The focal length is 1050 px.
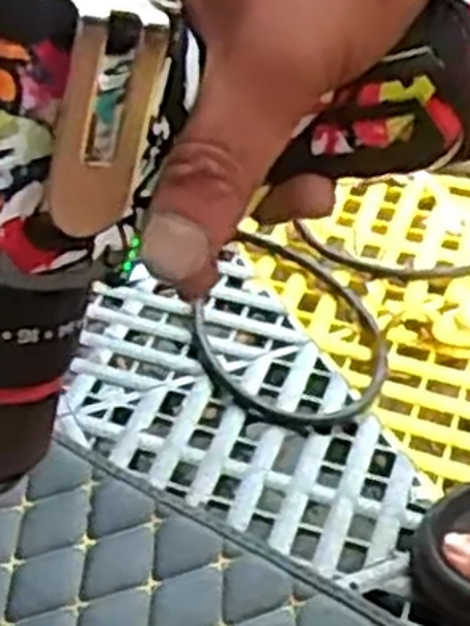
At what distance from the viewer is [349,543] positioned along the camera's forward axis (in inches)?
25.76

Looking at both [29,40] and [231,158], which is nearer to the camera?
[29,40]

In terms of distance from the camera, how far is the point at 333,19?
260mm

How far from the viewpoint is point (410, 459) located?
2.332 ft

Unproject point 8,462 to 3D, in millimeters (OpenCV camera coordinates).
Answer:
(-67, 44, 303)

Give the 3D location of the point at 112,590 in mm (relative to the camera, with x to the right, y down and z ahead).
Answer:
(-72, 163, 605)

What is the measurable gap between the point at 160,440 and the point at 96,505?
82 millimetres

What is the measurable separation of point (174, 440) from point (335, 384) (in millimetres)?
127

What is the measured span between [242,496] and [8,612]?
17.3 centimetres

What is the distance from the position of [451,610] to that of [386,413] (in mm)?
163

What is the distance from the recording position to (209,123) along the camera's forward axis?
10.39 inches

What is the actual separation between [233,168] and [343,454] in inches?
18.98

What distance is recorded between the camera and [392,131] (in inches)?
11.97

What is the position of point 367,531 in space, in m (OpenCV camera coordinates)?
(0.083, 0.138, 0.666)

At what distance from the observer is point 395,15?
266mm

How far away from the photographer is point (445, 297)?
836 millimetres

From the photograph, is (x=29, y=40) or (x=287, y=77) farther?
(x=287, y=77)

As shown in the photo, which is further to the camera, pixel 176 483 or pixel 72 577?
pixel 176 483

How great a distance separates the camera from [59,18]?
0.23 m

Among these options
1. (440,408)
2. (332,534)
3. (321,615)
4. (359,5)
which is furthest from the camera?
(440,408)

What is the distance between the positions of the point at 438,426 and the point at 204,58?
508mm

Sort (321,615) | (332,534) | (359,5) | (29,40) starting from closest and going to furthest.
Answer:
(29,40)
(359,5)
(321,615)
(332,534)

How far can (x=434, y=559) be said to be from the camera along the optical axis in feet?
2.04
